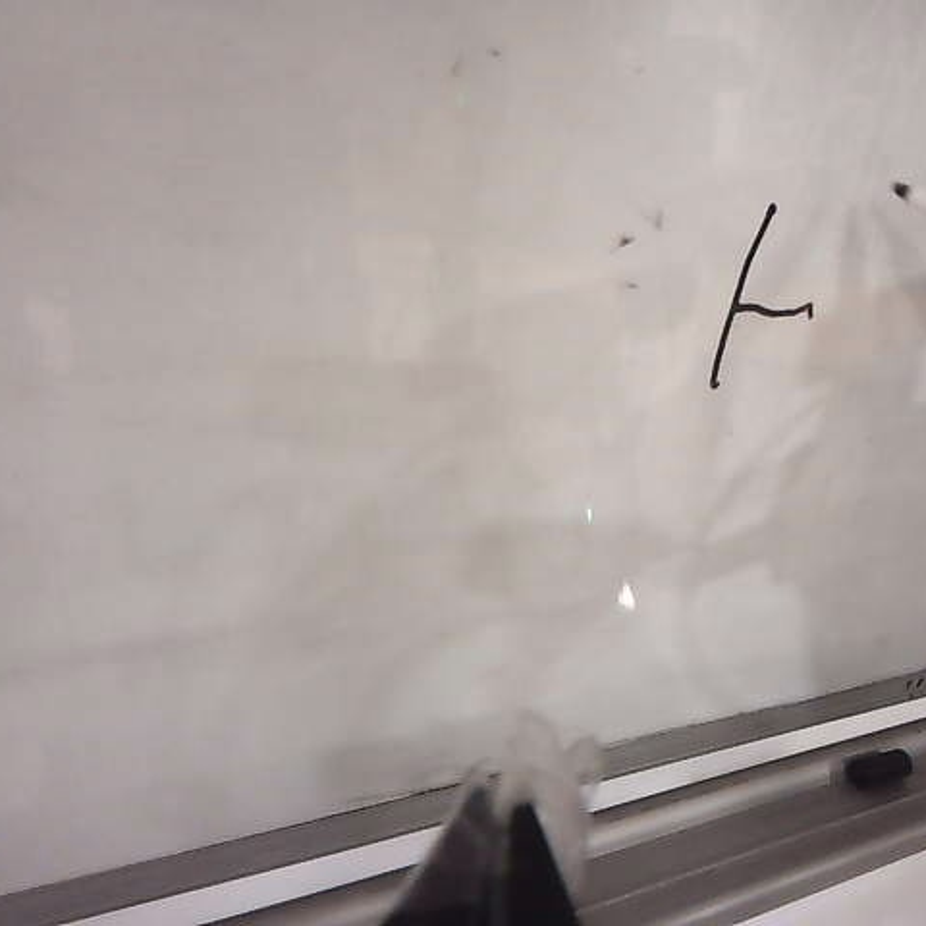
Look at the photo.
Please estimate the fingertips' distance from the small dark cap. 43.0 centimeters
